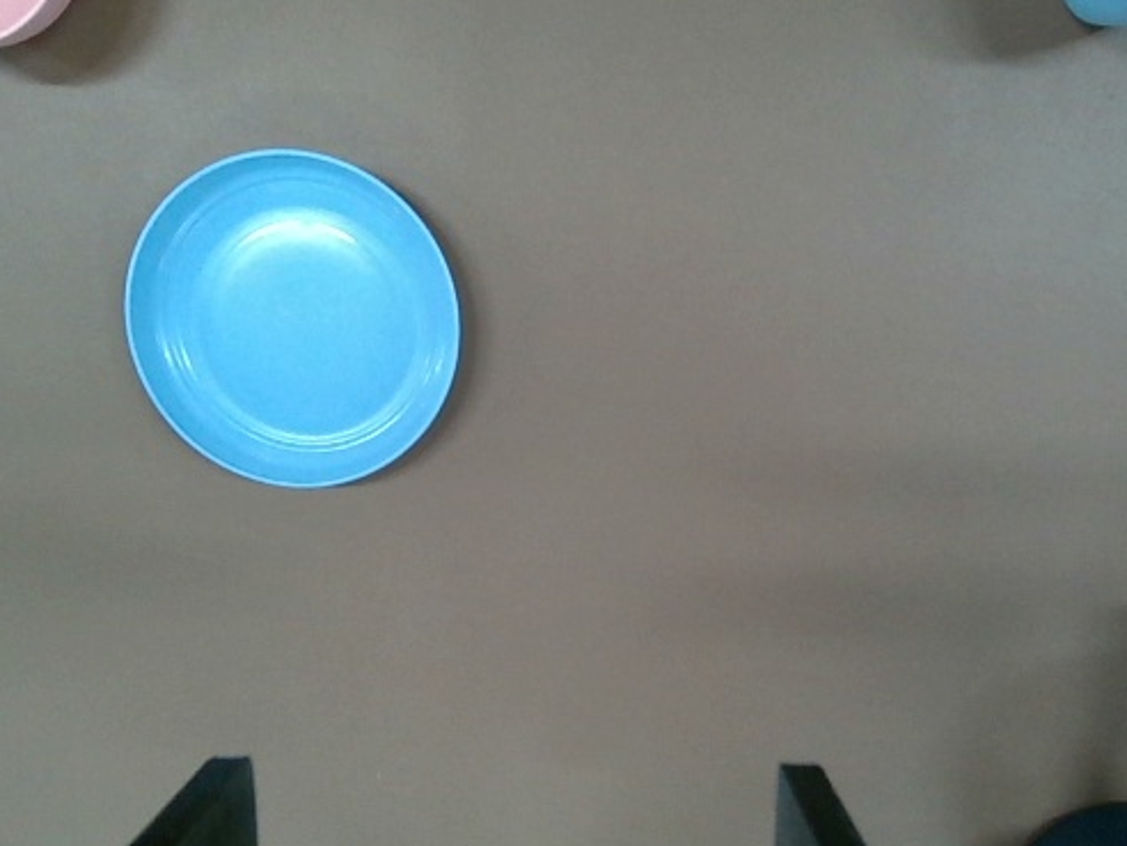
In reality, the blue plate is 20 cm wide.
The blue plate sits 54 cm from the camera.
